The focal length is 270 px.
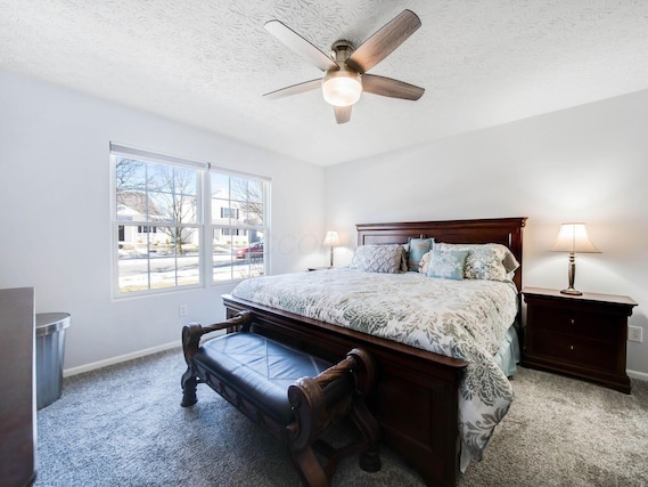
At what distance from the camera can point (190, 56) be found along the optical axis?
6.41 ft

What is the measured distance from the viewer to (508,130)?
2942 mm

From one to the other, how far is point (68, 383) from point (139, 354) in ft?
1.81

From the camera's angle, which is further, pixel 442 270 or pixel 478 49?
pixel 442 270

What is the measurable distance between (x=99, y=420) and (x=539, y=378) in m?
3.38

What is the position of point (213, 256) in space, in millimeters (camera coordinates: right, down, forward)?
(-1362, 153, 3410)

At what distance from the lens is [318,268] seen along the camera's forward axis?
14.1 feet

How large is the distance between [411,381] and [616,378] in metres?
2.05

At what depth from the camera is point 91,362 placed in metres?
2.51

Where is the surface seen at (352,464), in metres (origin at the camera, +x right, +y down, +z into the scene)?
(0.16, 1.18, 1.45)

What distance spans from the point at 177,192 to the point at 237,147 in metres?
0.95

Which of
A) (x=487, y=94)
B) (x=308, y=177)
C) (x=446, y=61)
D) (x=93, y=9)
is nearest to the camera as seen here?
(x=93, y=9)

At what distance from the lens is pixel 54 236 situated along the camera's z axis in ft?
7.73

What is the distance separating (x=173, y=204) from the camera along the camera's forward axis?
3114 millimetres

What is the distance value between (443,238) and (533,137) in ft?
4.51

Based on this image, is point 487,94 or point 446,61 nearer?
point 446,61

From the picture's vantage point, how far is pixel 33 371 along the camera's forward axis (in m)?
0.58

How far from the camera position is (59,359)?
2.06 m

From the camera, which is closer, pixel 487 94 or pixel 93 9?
pixel 93 9

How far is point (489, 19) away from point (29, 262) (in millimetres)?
3710

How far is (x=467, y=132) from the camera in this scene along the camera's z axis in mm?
3218

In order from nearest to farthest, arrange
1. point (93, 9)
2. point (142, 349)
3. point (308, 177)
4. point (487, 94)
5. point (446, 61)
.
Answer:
point (93, 9) < point (446, 61) < point (487, 94) < point (142, 349) < point (308, 177)

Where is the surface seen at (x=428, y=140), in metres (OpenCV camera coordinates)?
(1.37, -1.33, 3.51)
